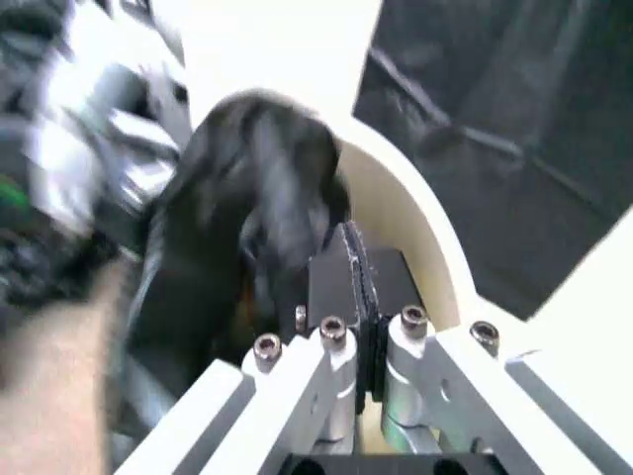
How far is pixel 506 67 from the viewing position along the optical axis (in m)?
0.276

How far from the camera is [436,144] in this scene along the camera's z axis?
315mm

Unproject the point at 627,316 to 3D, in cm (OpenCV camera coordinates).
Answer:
(33.4, 6.1, 33.6)

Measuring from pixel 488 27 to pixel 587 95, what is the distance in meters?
0.093

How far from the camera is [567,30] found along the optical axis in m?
0.254

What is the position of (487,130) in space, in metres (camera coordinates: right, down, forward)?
(0.165, -0.077, 0.301)

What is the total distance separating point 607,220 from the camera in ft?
0.971

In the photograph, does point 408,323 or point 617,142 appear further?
point 617,142

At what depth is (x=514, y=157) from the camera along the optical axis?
310 mm

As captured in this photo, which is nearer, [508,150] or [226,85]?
[508,150]

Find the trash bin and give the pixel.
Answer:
[396, 188]

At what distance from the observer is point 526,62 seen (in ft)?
0.890

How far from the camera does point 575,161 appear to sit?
11.40 inches

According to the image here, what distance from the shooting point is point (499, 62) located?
0.276 metres

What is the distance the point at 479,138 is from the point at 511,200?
6.7cm

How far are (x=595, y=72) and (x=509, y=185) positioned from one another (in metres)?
0.094

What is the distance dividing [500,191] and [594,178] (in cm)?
7.5

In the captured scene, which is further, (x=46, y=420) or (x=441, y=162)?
(x=46, y=420)
